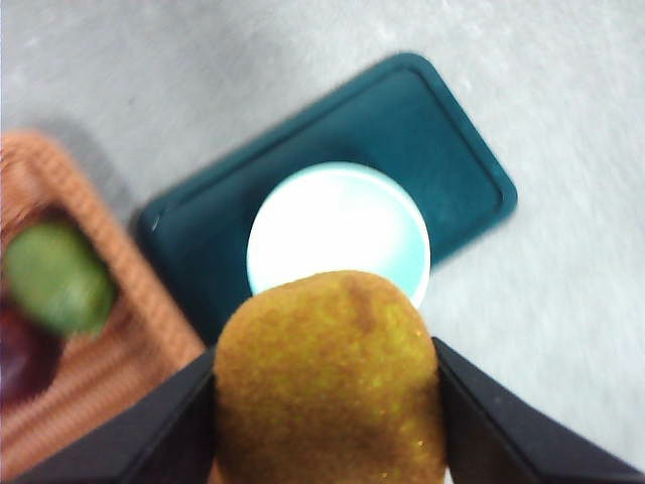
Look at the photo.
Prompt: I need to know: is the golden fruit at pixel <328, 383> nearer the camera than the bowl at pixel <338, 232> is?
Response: yes

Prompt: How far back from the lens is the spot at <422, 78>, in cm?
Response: ~37.2 centimeters

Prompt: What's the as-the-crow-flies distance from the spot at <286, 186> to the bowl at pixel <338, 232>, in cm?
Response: ~6.6 centimeters

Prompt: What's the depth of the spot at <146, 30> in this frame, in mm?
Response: ~366 millimeters

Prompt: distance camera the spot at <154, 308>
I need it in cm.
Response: ~28.3 centimeters

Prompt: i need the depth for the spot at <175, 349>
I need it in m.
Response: ~0.281 meters

